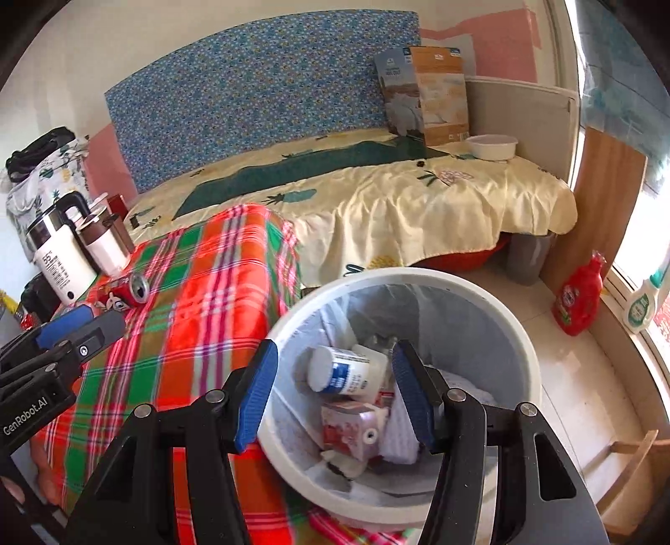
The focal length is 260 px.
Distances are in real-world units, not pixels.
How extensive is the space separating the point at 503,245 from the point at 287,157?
1.065 m

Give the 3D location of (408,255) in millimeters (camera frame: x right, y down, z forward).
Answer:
(199, -69, 655)

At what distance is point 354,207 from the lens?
59.5 cm

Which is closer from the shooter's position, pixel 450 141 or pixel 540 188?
pixel 540 188

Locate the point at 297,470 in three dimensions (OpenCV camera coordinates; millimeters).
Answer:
(-23, 124, 136)

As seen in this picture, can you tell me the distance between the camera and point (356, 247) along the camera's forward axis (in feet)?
2.073

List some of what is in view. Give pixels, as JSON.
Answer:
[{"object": "white round bin", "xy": [482, 288]}]

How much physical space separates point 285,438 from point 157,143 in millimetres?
1713

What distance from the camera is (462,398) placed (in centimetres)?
7.1

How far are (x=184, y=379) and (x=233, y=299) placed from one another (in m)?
0.110

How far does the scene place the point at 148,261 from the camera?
401mm

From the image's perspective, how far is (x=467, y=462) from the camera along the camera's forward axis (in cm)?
4.6

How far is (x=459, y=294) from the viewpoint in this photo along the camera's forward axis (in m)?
0.246

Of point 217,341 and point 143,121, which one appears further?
point 143,121

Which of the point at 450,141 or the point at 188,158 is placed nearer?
the point at 450,141

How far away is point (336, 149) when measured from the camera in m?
1.116

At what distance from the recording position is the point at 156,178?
4.157 ft

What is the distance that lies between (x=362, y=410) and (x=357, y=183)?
0.608 m
